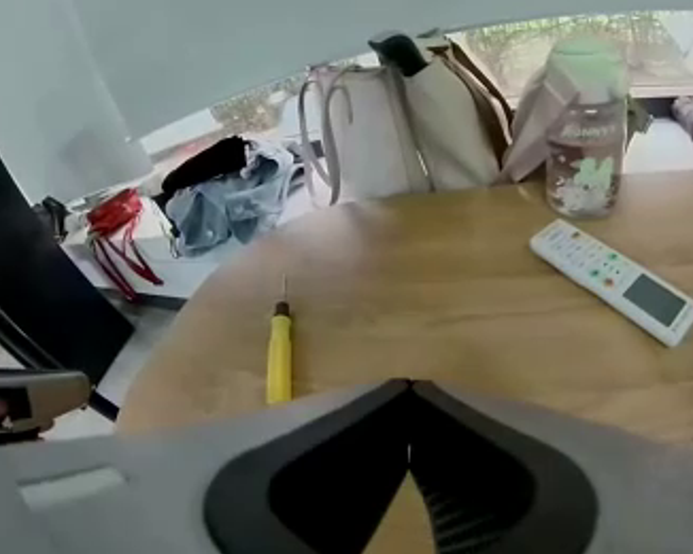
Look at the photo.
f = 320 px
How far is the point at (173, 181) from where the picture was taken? In camera coordinates, the point at (173, 181) has a depth of 70.7 cm.
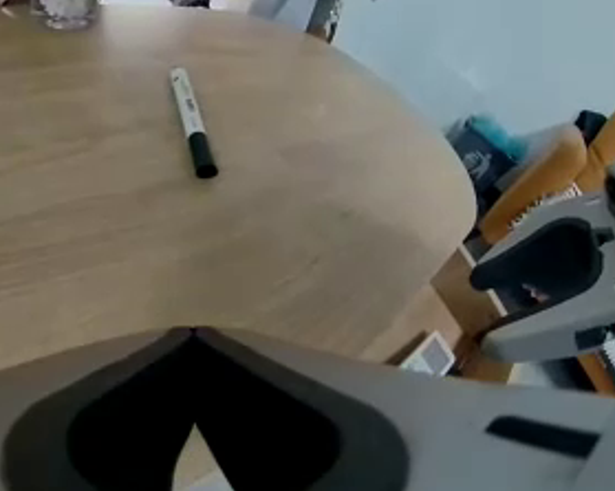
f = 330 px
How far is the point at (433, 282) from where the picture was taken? In camera coordinates, the point at (433, 282) has a depth of 48.5 cm.
